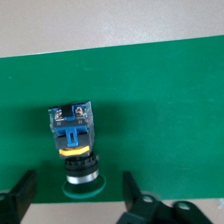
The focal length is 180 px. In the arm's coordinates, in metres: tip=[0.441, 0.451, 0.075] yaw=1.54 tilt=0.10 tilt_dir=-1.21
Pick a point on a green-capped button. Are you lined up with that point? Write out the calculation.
Green-capped button: pixel (72, 136)
Where the gripper would land: (80, 178)
Gap right in the picture: about -0.003 m
Gap up in the picture: about 0.044 m
Picture right, in the arm's axes = (cos(yaw), sin(yaw)) = (cos(1.54), sin(1.54)) = (0.031, 1.000)
Picture up, in the arm's axes = (-sin(yaw), cos(yaw)) = (-1.000, 0.031)
Move = gap right * picture right + gap up * picture up = -0.003 * (0.031, 1.000) + 0.044 * (-1.000, 0.031) = (-0.044, -0.002) m
New position = tip + move = (0.441, 0.451) + (-0.044, -0.002) = (0.397, 0.449) m
Length of the move = sqrt((-0.044)^2 + (-0.002)^2) = 0.044 m
Lined up (within 0.02 m)? 0.044 >= 0.02, so no
